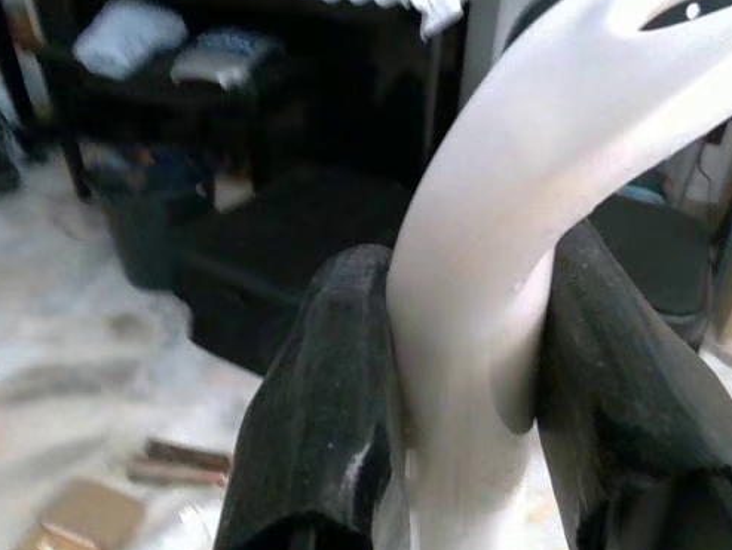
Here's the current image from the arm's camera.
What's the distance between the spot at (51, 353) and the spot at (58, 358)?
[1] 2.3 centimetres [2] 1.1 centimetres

1

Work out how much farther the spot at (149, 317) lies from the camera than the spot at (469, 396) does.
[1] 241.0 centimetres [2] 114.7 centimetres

2

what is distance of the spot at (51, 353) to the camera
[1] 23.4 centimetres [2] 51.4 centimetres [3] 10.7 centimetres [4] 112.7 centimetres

4

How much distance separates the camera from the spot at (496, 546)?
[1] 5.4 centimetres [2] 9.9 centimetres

2

